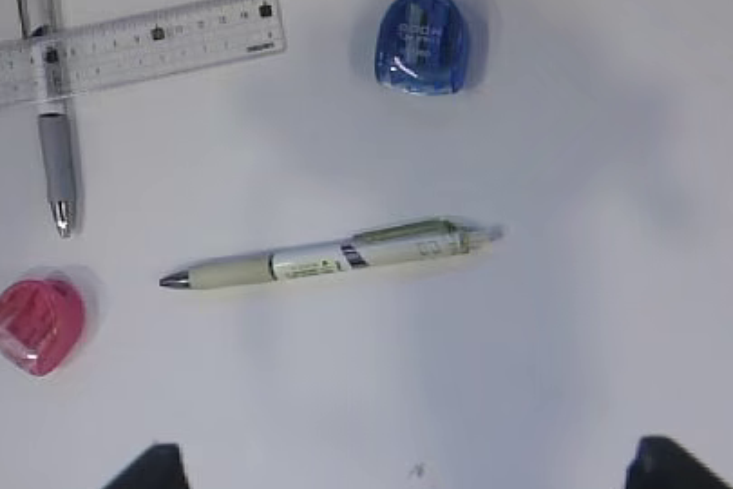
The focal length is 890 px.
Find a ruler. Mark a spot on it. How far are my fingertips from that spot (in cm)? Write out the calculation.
Where the fingertips would meet: at (400, 465), depth ≈ 12.1 cm
Ruler: at (230, 28), depth ≈ 39.2 cm
Forward = object depth − fingertip depth = 39.2 − 12.1 = 27.1 cm
Right of the fingertips ≈ -7.7 cm
Down from the fingertips ≈ -13.6 cm
Distance = √(forward² + right² + down²) = √(27.1² + (-7.7)² + (-13.6)²) = 31.3 cm
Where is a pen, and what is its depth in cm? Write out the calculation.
Pixel: (428, 239)
Opposite edges: (162, 284), (495, 228)
Size in the image = √((495 − 162)² + (284 − 228)²) = 338 px
Actual size ≈ 14.8 cm
Depth = focal length × actual size ÷ size in the image = 890 × 14.8 ÷ 338 = 39.0 cm
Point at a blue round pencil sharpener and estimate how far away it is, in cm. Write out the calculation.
Pixel: (424, 40)
Opposite edges: (379, 40), (467, 40)
Size in the image = 467 − 379 = 88 px
Actual size ≈ 3.6 cm
Depth = focal length × actual size ÷ size in the image = 890 × 3.6 ÷ 88 = 36.4 cm
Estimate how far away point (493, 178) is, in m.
0.366
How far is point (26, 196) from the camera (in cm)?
41.6
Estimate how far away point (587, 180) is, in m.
0.357
